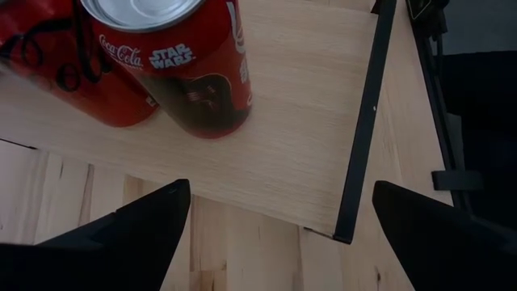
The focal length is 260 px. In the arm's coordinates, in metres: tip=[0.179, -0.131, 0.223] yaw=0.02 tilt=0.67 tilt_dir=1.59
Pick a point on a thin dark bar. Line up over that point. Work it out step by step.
Thin dark bar: at (349, 208)
Going straight down, the gripper lands at: (273, 211)
Error right in the image ≈ 0.045 m
Error up in the image ≈ -0.002 m
Image right, in the arm's axes = (cos(yaw), sin(yaw)) = (cos(0.02), sin(0.02)) = (1.000, 0.020)
Image up, in the arm's axes = (-sin(yaw), cos(yaw)) = (-0.020, 1.000)
Move = error right × image right + error up × image up = 0.045 × (1.000, 0.020) + (-0.002) × (-0.020, 1.000) = (0.045, -0.001) m
Goal = tip + move = (0.179, -0.131) + (0.045, -0.001) = (0.224, -0.132) m
Length of the move = √(0.045² + (-0.001)²) = 0.045 m
Lined up to begin with (within 0.02 m)? 0.045 ≥ 0.02, so no
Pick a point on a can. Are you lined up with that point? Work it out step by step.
Can: at (173, 39)
Going straight down, the gripper lands at: (273, 211)
Error right in the image ≈ -0.043 m
Error up in the image ≈ 0.053 m
Image right, in the arm's axes = (cos(yaw), sin(yaw)) = (cos(0.02), sin(0.02)) = (1.000, 0.020)
Image up, in the arm's axes = (-sin(yaw), cos(yaw)) = (-0.020, 1.000)
Move = error right × image right + error up × image up = -0.043 × (1.000, 0.020) + 0.053 × (-0.020, 1.000) = (-0.044, 0.052) m
Goal = tip + move = (0.179, -0.131) + (-0.044, 0.052) = (0.135, -0.079) m
Length of the move = √((-0.044)² + 0.052²) = 0.068 m
Lined up (within 0.02 m)? 0.068 ≥ 0.02, so no
